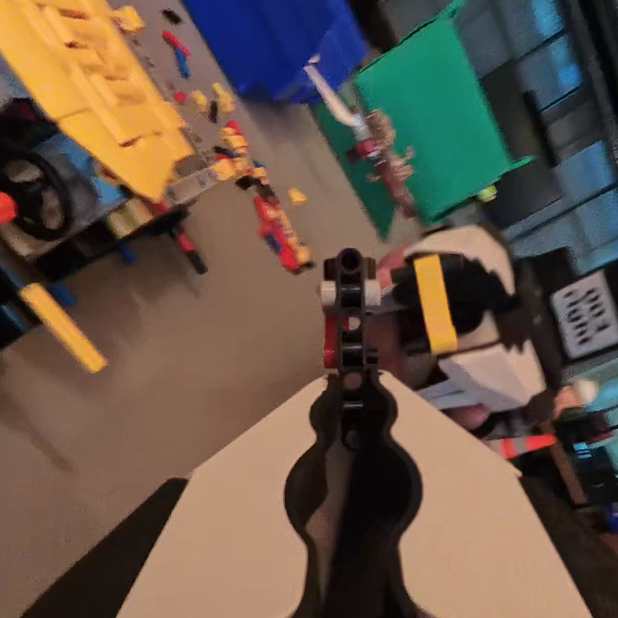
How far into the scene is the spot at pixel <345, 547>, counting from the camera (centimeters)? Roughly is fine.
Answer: 25 cm
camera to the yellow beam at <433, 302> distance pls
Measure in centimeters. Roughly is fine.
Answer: 17 cm
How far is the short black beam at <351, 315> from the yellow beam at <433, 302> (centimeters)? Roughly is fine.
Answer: 4 cm
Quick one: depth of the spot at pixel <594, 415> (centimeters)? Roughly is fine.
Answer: 392 cm
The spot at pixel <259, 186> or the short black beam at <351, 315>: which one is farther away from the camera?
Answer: the spot at pixel <259, 186>
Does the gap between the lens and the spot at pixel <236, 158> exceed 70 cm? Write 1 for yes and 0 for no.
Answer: 0
